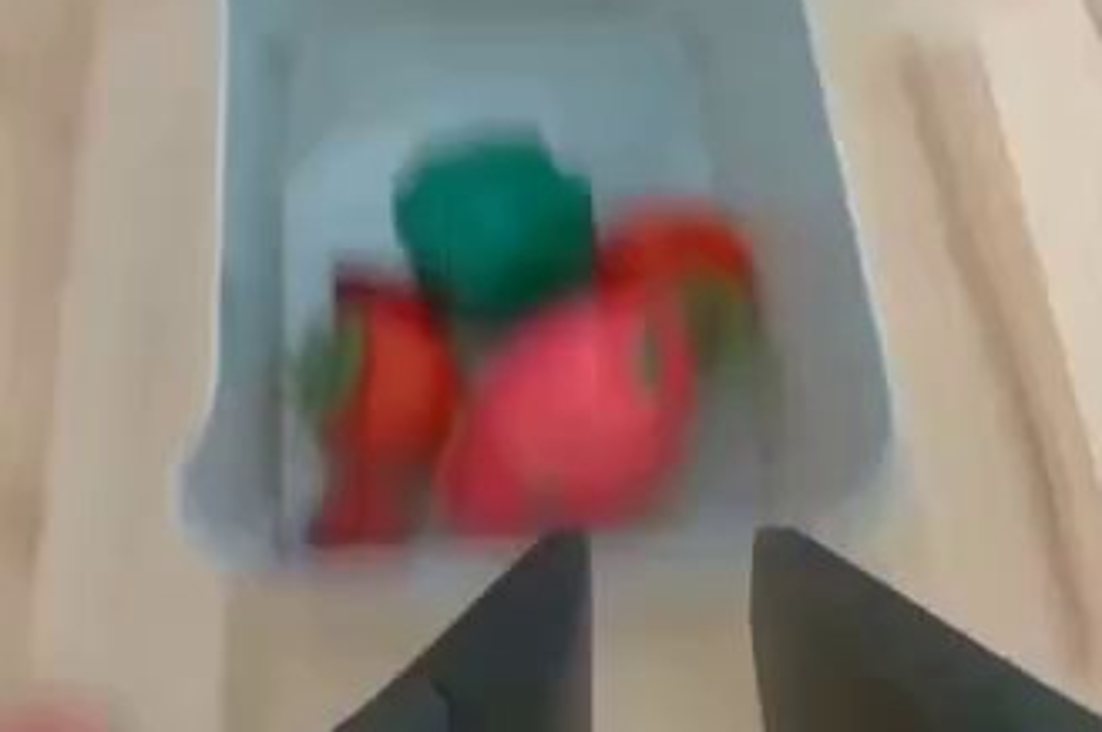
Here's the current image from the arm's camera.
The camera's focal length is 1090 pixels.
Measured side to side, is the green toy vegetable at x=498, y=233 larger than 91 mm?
nope
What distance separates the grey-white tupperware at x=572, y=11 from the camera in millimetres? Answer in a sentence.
The grey-white tupperware at x=572, y=11 sits about 336 mm away.
